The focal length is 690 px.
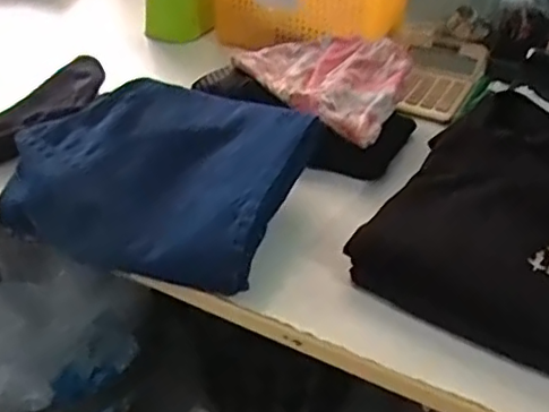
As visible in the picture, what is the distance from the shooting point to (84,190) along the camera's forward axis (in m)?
0.58

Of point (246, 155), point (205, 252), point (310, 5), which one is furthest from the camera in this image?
point (310, 5)

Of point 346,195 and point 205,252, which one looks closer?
point 205,252

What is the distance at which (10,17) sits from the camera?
3.714ft

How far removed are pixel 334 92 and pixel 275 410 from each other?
680 mm

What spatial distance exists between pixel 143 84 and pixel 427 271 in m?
0.34

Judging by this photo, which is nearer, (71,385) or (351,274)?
(351,274)

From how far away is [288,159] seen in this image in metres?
0.59

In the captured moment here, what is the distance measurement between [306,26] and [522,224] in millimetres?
418

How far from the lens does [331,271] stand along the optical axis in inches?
23.06

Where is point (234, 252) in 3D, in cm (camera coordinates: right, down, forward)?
(-3.1, 3.7, 53.6)

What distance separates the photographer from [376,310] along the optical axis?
545 millimetres

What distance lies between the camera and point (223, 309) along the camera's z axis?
550 millimetres

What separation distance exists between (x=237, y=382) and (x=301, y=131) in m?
0.71

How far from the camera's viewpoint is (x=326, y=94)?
0.72m

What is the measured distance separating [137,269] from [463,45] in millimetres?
557

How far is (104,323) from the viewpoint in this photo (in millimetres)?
1019

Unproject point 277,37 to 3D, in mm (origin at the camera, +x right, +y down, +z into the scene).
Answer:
(5, -226, 929)

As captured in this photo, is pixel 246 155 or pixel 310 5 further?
pixel 310 5

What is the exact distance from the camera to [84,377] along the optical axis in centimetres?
96.7

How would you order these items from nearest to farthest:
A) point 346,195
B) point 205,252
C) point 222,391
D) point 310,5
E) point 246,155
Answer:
1. point 205,252
2. point 246,155
3. point 346,195
4. point 310,5
5. point 222,391

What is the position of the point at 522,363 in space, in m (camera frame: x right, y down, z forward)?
(0.181, 0.116, 0.507)

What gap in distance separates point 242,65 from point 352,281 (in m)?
0.30
